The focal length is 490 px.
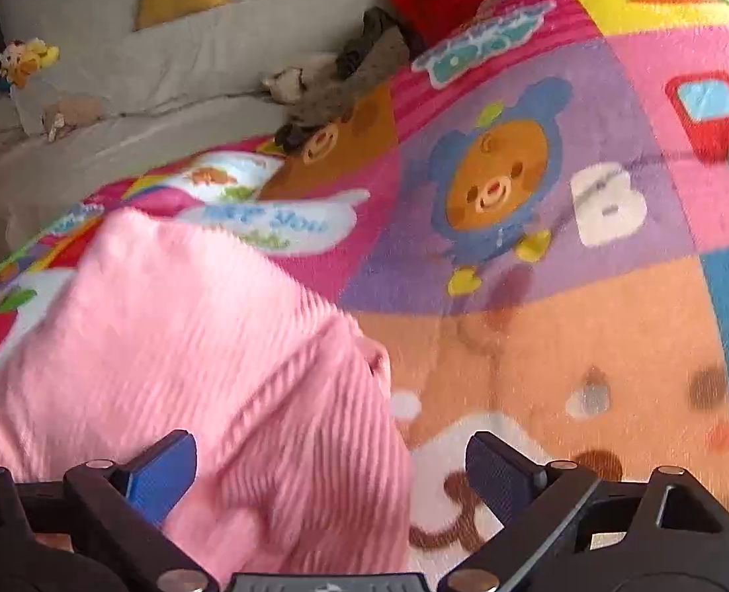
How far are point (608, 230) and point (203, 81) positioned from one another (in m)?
1.32

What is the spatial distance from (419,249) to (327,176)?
0.18 m

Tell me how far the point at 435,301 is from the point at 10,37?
2673 millimetres

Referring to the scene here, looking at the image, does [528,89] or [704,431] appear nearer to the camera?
[704,431]

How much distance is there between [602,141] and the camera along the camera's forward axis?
23.9 centimetres

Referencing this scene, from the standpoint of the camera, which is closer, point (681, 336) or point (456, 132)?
point (681, 336)

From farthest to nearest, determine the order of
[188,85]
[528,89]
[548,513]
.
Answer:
1. [188,85]
2. [528,89]
3. [548,513]

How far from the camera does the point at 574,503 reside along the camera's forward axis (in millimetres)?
78

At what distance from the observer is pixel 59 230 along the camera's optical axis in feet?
2.35

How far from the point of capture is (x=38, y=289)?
0.34 meters

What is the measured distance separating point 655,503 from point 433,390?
5.78 inches

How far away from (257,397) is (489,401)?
9.8 centimetres

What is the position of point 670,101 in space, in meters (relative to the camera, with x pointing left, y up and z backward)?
(-0.174, 0.111, -0.224)

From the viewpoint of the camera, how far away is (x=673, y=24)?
0.871 ft

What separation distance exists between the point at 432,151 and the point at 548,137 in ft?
0.37

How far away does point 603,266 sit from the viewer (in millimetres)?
208

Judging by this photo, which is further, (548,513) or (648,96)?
(648,96)

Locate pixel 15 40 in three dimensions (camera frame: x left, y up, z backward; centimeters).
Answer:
(166.8, 129.6, -172.2)

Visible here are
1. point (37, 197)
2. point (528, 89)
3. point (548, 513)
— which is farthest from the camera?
point (37, 197)

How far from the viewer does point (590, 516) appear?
0.08m

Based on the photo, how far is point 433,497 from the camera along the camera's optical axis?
170mm

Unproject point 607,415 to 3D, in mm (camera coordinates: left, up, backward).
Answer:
(-93, -44, -167)

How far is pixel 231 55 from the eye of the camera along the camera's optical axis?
1.19 m
